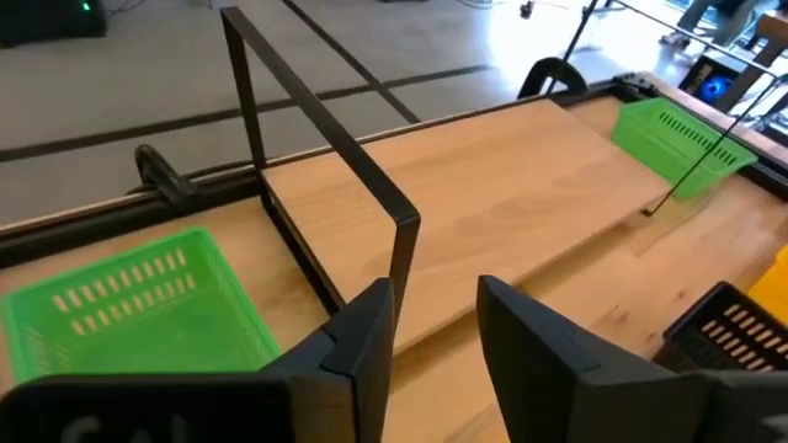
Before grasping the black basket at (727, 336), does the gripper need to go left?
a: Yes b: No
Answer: b: No
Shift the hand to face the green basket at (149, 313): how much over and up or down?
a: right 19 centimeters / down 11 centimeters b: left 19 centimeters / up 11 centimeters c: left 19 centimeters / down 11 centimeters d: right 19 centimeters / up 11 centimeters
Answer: c: left 19 centimeters / down 11 centimeters
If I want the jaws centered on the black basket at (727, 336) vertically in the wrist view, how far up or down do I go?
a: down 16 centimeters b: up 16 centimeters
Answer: a: down 16 centimeters
